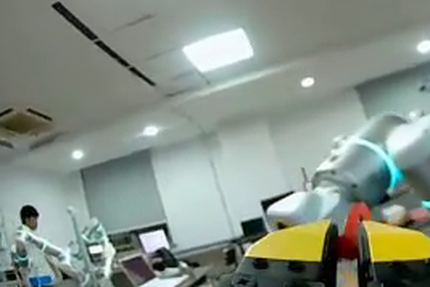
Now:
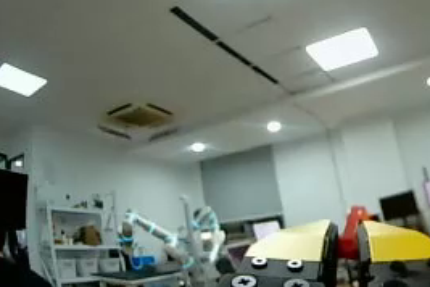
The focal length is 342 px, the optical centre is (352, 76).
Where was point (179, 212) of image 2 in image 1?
[67, 225]
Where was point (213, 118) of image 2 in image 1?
[92, 123]
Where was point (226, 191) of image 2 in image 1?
[108, 200]
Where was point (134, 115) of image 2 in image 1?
[15, 121]
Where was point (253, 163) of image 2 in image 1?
[132, 170]
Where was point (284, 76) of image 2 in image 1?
[161, 78]
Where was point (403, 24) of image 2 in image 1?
[280, 26]
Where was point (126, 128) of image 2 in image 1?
[8, 135]
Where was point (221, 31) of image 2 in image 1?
[101, 29]
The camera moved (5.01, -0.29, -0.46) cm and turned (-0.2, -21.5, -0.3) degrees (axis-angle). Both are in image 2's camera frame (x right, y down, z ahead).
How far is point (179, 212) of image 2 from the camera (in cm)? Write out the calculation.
Same point in image 1: (67, 225)
Lens distortion: too large to triangulate
Estimated depth ≈ 491.9 cm
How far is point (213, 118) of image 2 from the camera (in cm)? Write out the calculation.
Same point in image 1: (92, 123)
Lens distortion: too large to triangulate
Estimated depth ≈ 424.8 cm
